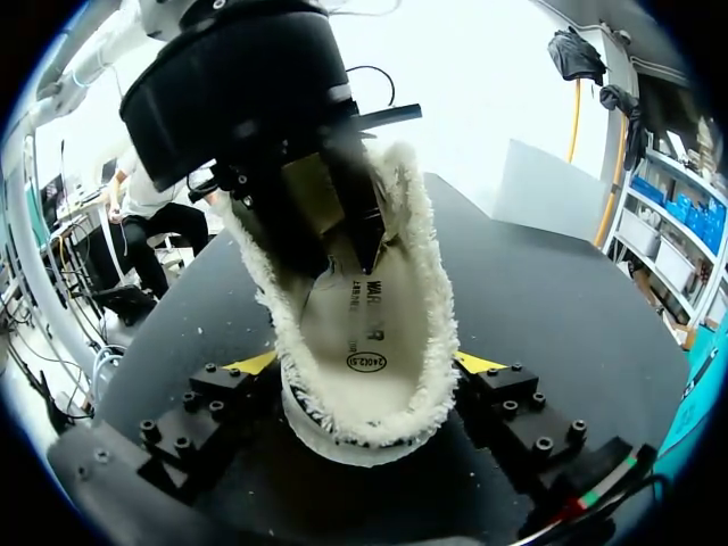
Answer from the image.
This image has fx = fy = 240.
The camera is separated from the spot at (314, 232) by 14.8 cm.
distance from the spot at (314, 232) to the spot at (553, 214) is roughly 43.2 cm
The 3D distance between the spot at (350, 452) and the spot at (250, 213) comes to 12.4 cm.
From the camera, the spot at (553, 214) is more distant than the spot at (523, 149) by 5.7 cm.
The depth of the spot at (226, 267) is 19.3 cm.
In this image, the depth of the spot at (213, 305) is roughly 15.2 cm.
